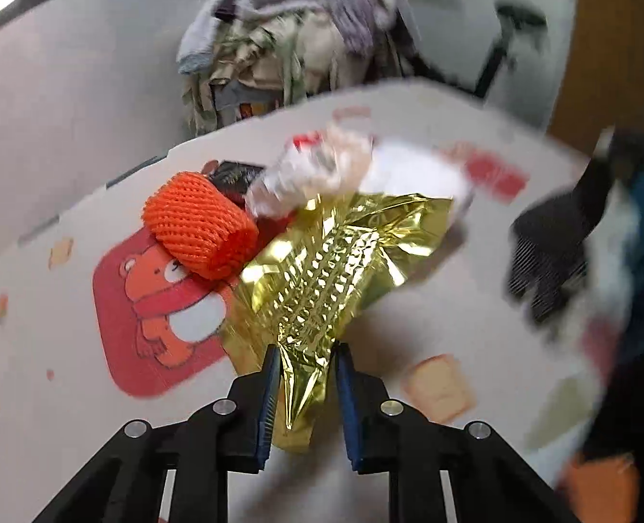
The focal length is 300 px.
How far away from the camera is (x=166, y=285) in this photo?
0.219 meters

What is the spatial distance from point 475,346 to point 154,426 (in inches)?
8.74

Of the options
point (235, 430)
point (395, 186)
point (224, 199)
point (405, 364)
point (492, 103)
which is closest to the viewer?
point (235, 430)

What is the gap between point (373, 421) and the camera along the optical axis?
7.4cm

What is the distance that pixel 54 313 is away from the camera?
0.644 ft

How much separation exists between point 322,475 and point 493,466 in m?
0.114

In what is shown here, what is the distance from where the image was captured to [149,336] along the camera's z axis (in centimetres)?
18.8

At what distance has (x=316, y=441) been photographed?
146 mm

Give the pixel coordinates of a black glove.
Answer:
(548, 254)

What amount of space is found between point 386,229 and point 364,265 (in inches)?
0.81

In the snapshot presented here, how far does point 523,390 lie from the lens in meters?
0.156

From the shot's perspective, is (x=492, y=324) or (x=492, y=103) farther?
(x=492, y=103)

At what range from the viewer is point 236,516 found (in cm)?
11.4

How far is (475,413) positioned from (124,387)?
0.780 feet

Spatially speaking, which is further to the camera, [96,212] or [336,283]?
[96,212]

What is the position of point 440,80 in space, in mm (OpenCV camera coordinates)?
(442, -668, 880)

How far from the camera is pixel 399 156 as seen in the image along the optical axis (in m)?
0.223

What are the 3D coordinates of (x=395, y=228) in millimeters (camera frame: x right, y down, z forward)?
(34, -16, 134)
